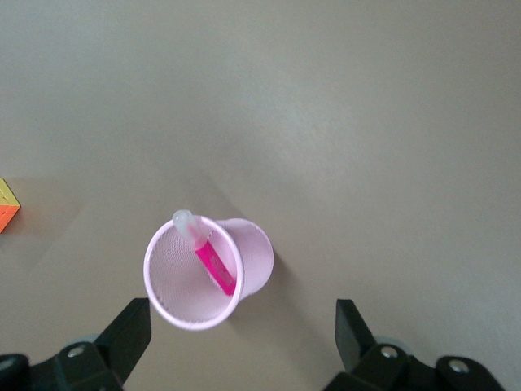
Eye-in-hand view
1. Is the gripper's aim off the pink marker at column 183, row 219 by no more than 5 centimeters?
no
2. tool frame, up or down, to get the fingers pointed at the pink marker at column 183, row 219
up
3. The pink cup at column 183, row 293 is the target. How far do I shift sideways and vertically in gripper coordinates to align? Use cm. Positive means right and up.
-6.1, -3.3
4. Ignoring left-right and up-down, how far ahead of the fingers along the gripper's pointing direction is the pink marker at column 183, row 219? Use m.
0.077
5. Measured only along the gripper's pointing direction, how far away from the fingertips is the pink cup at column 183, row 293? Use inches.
4.6
